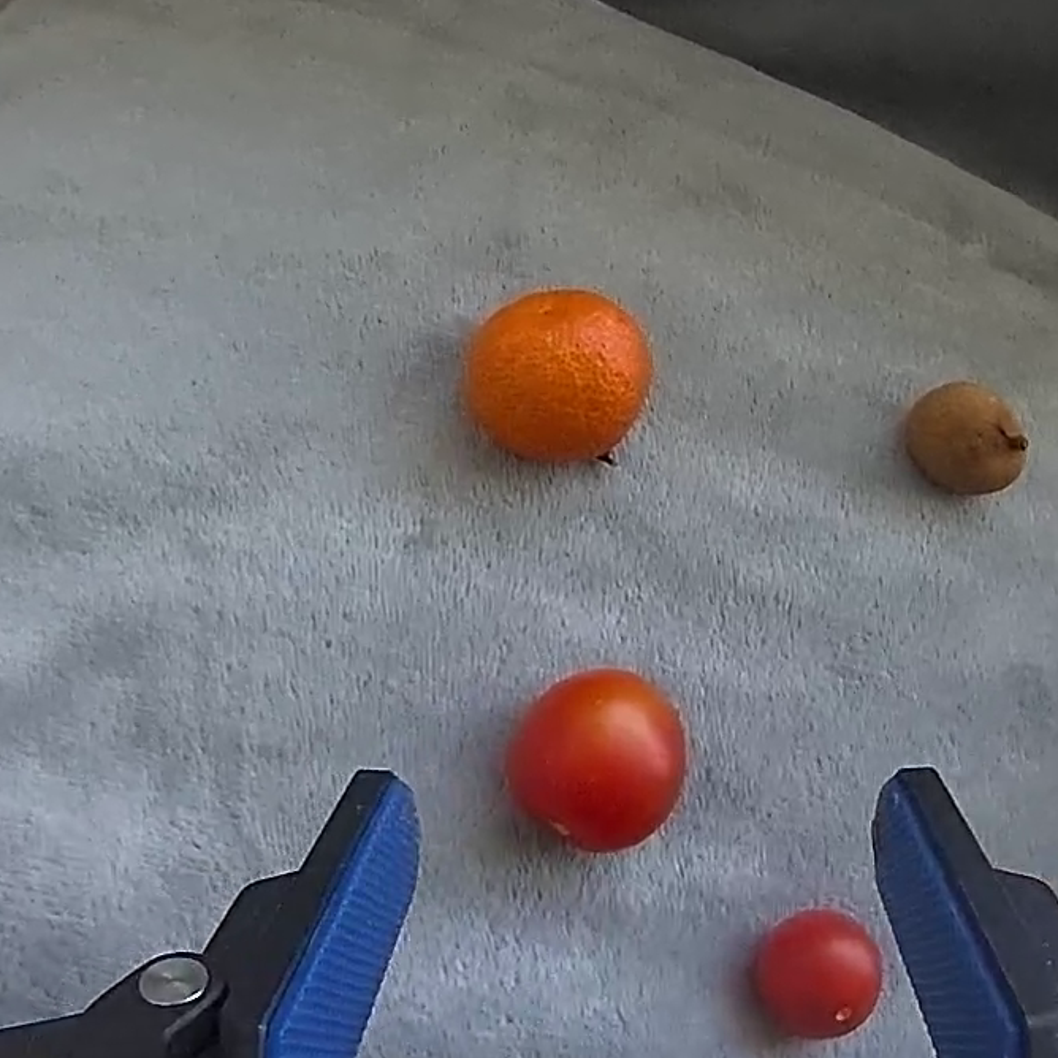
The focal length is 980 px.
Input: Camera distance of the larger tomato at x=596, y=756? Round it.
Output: 16 cm
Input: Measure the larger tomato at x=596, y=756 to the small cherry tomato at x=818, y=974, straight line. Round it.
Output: 6 cm
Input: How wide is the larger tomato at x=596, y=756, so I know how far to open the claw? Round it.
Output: 3 cm
